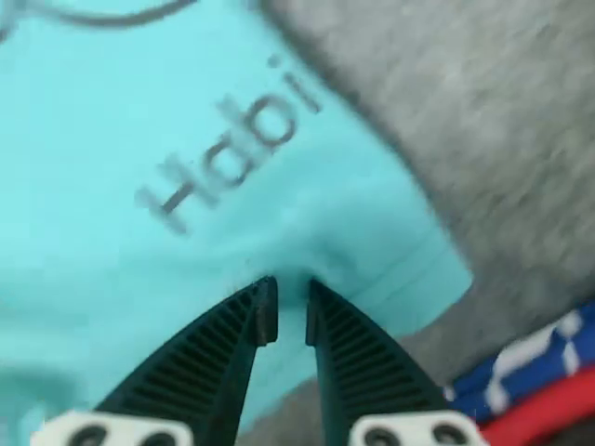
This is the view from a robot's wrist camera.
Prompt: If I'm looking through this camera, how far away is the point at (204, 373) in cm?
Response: 8.9 centimeters

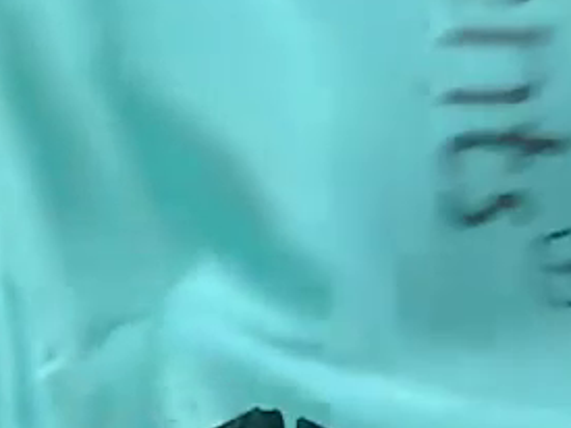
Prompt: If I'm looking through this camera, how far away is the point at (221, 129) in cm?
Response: 14.8 centimeters

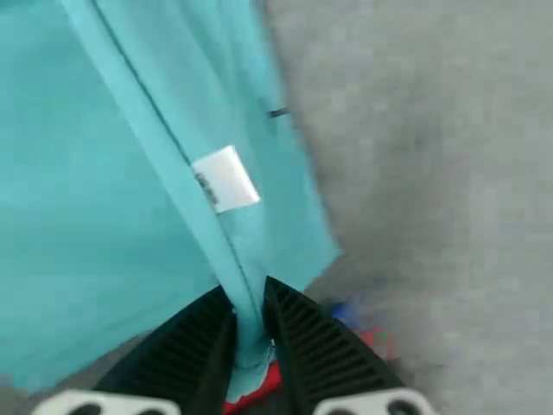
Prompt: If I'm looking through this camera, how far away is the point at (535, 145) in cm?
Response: 25.6 centimeters

